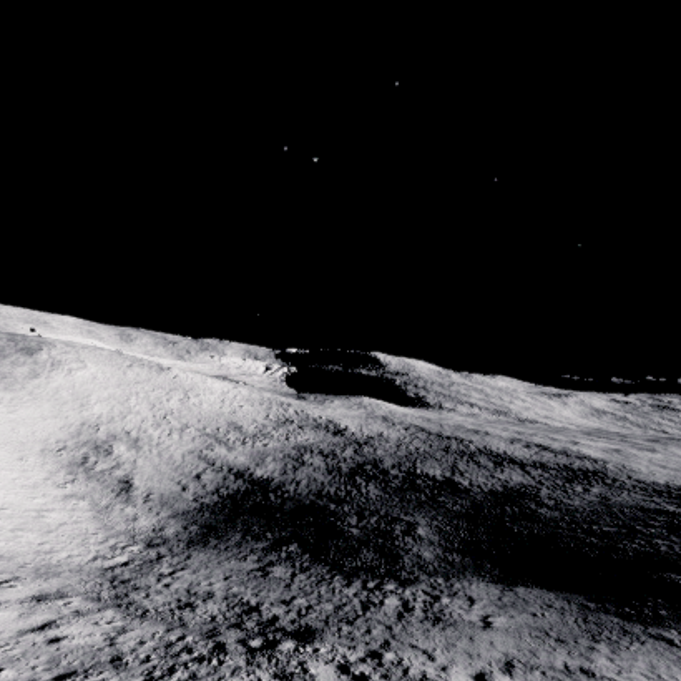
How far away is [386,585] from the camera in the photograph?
109ft

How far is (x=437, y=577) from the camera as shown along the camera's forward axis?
34907mm

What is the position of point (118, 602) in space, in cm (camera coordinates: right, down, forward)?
(-1180, 1435, 2862)

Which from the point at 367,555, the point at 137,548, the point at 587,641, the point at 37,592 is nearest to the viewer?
the point at 587,641

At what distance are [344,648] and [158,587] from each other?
1629cm

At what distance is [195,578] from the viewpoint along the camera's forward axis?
35.3 meters

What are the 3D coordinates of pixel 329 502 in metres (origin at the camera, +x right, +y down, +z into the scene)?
(-1.00, 18.49, 57.79)

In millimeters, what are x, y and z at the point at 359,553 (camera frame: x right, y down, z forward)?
(1642, 17523, 41140)

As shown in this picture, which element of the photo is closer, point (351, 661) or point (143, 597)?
point (351, 661)

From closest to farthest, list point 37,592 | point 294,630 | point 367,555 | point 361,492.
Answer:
1. point 294,630
2. point 37,592
3. point 367,555
4. point 361,492

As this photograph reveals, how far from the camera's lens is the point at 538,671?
17952 mm

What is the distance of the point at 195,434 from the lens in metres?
79.2

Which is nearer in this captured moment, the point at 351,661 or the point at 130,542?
the point at 351,661

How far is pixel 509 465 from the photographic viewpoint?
245ft

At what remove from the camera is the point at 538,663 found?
18829 mm

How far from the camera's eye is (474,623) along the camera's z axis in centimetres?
2470

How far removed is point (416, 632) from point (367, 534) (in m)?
23.1

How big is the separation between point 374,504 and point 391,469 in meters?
15.7

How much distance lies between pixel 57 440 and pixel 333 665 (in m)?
57.7

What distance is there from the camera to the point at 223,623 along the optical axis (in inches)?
992

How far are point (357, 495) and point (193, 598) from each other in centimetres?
3170

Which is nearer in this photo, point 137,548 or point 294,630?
point 294,630

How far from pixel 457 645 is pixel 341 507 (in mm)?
34946
